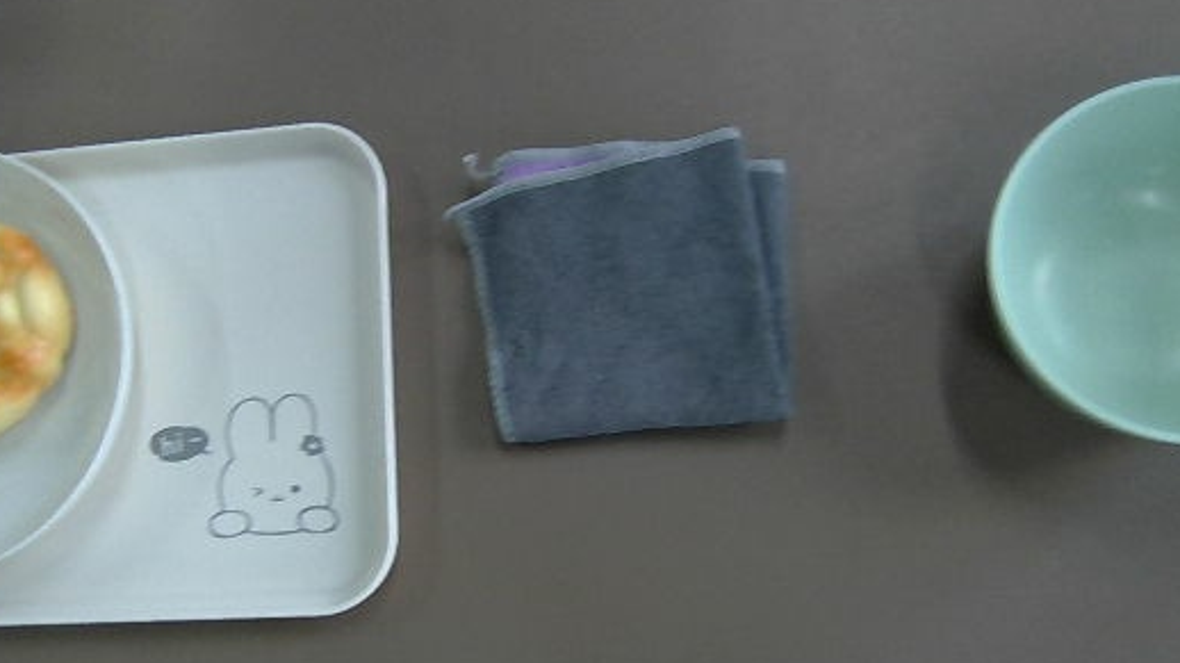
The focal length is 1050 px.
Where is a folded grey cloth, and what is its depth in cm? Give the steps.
Location: (627, 285)
Opposite edges: (477, 300), (786, 273)
Span in pixels = √((786 − 477)² + (300 − 273)²) = 310 px
Actual span ≈ 13.1 cm
Depth = focal length × actual span / span in pixels = 1050 × 13.1 / 310 = 44.4 cm
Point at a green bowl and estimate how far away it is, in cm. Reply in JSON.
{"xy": [1144, 254], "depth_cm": 41.2}
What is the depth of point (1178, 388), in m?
0.401
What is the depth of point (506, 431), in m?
0.449
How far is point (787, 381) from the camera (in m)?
0.434
